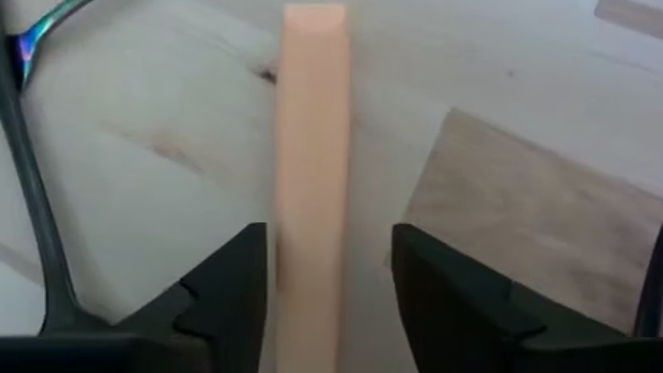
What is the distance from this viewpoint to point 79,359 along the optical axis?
3.4 cm

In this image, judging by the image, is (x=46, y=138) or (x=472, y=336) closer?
(x=472, y=336)

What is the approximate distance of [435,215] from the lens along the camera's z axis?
4.77 inches

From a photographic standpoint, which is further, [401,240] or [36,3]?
[36,3]

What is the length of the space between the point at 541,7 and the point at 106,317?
0.145 m

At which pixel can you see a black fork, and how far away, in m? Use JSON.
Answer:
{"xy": [12, 147], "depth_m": 0.119}

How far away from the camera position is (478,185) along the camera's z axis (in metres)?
0.123

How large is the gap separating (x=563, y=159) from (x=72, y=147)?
132 mm

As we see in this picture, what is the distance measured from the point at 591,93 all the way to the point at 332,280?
0.086 metres

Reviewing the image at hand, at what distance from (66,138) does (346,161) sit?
3.09 inches

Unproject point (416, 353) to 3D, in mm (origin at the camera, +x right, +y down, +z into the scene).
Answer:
(16, 32, 94)

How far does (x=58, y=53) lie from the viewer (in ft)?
0.425

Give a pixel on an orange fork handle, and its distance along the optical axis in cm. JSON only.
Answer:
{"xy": [312, 147], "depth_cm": 12.0}

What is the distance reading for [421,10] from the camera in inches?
5.31

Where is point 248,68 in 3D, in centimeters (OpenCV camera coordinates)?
(-2.4, -3.4, 13.0)

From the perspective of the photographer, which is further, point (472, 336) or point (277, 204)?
point (277, 204)

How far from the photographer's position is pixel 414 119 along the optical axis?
0.127 metres

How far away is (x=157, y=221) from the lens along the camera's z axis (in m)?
0.119

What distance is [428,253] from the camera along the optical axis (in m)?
0.090
